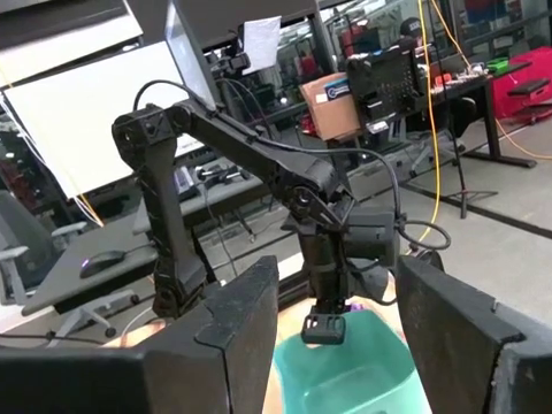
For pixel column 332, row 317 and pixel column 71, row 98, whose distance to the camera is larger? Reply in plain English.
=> Pixel column 71, row 98 lies farther out.
